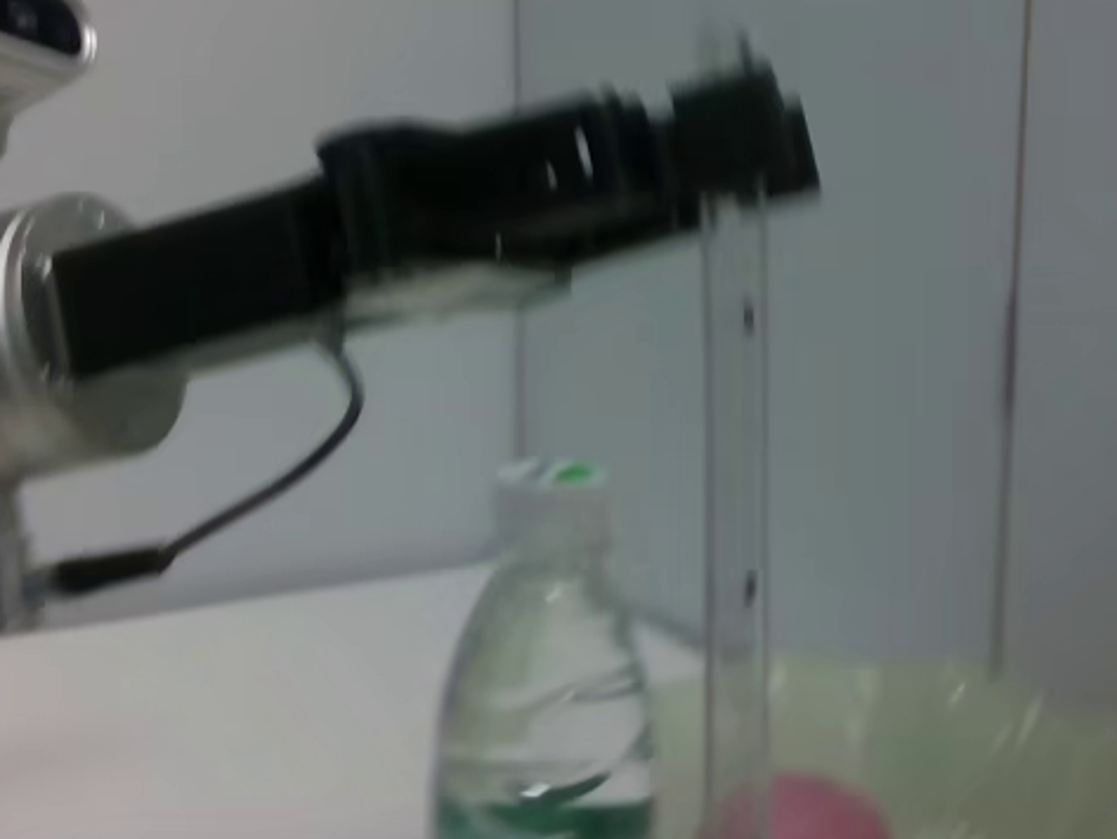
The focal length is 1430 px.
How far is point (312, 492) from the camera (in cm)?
86.9
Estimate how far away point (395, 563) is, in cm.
90.3
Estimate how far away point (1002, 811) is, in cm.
54.0
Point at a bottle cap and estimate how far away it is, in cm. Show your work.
Position in the image: (551, 499)
Opposite edges: (497, 505), (608, 505)
Span in the image = 608 - 497 = 111 px
Actual span ≈ 2.8 cm
Distance = focal length * actual span / span in the image = 1430 * 2.8 / 111 = 36.1 cm
